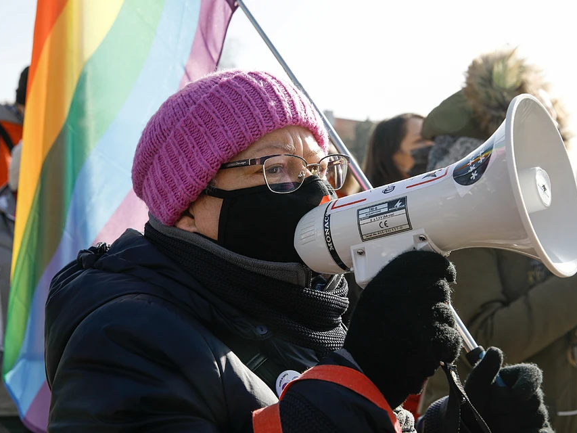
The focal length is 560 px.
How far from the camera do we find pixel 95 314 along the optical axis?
1285mm

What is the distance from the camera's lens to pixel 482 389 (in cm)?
152

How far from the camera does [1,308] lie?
3.29 meters

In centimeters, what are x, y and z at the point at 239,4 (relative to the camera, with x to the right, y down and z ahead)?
(-21, -90, 239)

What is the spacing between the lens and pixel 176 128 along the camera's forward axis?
1.63 metres

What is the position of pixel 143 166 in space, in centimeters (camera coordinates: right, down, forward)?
(-45, -15, 173)

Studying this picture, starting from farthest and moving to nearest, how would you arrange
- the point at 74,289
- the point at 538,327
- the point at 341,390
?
the point at 538,327
the point at 74,289
the point at 341,390

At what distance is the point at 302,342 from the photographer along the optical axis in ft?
4.94

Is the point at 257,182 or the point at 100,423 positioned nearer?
the point at 100,423

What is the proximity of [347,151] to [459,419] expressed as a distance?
1084 mm

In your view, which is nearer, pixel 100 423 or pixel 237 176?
pixel 100 423

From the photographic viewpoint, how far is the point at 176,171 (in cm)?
162

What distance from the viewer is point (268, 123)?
5.28 feet

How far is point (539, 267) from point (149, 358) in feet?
6.32

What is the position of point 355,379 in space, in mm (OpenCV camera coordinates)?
(140, 339, 1173)

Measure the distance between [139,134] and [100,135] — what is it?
17 cm

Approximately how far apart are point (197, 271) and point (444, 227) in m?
0.64

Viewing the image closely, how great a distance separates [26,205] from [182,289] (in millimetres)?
1495

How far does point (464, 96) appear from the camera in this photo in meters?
2.79

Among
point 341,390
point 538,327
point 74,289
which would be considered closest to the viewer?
point 341,390

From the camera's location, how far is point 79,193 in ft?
8.11

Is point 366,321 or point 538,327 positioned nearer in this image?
point 366,321

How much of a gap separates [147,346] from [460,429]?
0.92 metres
